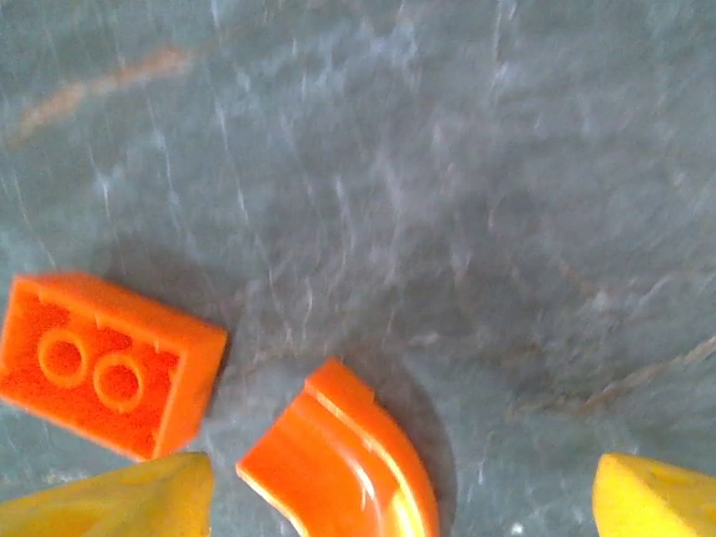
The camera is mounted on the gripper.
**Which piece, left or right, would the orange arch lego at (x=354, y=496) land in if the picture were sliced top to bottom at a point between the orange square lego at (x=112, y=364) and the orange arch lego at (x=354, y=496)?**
Right

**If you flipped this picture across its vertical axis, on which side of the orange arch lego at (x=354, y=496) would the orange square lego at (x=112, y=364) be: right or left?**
Right

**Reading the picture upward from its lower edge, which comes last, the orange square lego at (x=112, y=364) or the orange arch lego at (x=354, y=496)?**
The orange square lego

